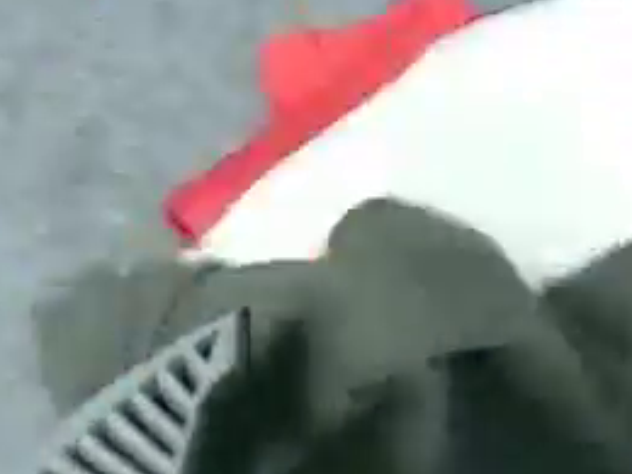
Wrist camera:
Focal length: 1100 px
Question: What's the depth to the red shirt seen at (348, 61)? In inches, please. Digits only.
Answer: 13.2

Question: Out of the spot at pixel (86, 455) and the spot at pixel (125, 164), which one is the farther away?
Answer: spot at pixel (125, 164)

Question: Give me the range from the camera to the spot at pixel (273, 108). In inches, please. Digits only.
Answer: 13.1

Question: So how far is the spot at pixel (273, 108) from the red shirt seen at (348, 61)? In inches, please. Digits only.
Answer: 1.1

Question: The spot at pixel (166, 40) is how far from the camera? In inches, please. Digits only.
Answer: 13.4

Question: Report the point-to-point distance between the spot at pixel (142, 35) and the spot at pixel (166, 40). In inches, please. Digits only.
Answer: 0.3

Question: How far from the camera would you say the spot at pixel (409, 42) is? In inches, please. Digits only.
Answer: 13.2

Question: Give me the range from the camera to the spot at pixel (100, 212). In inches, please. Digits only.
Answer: 12.8

